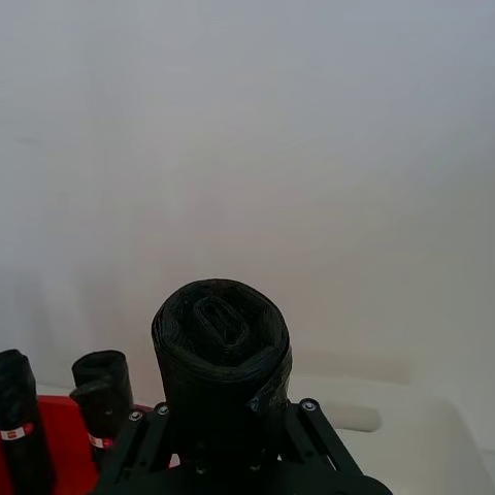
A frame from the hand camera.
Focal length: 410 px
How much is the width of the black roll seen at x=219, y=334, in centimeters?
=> ~3.8 centimeters
